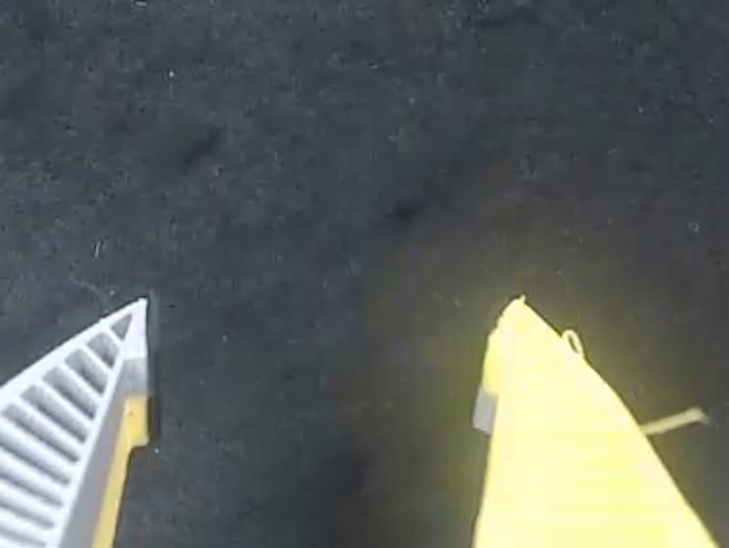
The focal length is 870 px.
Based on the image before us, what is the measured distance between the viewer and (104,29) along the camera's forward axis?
0.697 feet

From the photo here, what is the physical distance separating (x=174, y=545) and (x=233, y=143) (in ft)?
0.322

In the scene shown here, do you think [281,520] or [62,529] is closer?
[62,529]

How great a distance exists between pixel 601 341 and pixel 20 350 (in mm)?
148

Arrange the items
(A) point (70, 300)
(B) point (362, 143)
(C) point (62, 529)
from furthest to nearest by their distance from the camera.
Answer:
1. (B) point (362, 143)
2. (A) point (70, 300)
3. (C) point (62, 529)

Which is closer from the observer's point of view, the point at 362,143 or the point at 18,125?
the point at 18,125

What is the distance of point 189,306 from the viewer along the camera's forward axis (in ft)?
0.696

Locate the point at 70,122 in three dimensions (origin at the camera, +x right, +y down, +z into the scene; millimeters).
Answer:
(-73, -38, 208)

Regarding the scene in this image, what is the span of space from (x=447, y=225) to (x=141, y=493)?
4.00 inches

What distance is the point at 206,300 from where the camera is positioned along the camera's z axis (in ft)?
0.701

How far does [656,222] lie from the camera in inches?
9.82

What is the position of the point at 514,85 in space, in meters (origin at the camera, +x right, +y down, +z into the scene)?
(0.040, -0.051, 0.242)

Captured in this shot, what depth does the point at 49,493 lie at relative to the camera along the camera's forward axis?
0.091 meters

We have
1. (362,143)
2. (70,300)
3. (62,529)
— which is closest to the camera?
(62,529)

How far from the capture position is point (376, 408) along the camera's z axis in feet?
0.732

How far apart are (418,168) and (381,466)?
7.6cm

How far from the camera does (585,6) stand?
0.250 meters

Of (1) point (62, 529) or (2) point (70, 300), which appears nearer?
(1) point (62, 529)

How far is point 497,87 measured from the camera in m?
0.240

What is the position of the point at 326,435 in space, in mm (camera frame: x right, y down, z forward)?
(-10, 39, 219)

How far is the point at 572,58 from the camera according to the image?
24.7 centimetres

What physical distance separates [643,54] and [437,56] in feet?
0.198

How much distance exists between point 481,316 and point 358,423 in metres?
0.043
